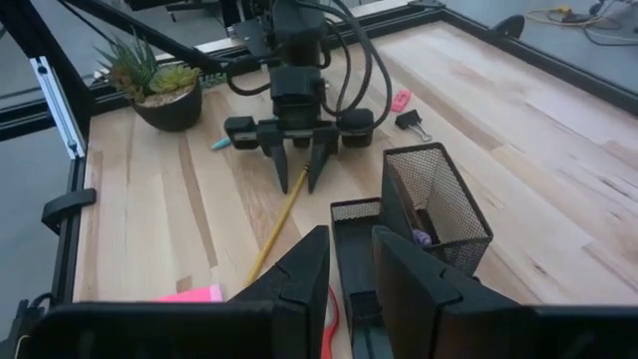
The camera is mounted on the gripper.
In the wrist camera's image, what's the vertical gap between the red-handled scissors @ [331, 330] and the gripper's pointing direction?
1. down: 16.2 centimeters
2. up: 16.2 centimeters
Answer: 1.
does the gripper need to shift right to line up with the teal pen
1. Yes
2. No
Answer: 2.
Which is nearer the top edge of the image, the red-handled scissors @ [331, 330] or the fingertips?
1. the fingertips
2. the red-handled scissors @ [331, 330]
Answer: 1.
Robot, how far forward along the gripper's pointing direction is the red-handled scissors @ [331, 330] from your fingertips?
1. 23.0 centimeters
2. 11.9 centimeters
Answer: 2.
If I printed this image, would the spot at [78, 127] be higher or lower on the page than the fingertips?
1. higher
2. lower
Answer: 1.
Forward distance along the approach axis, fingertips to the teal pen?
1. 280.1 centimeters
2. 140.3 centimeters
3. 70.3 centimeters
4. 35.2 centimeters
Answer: 4.
